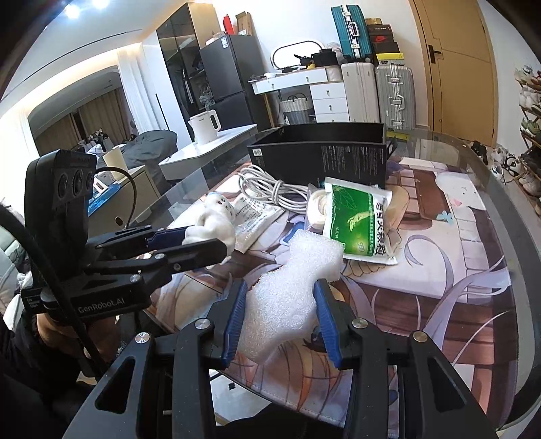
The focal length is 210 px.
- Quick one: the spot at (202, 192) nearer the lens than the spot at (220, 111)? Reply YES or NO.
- YES.
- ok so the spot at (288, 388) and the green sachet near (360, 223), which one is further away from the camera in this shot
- Checking the spot at (288, 388) against the green sachet near (360, 223), the farther from the camera turns out to be the green sachet near (360, 223).
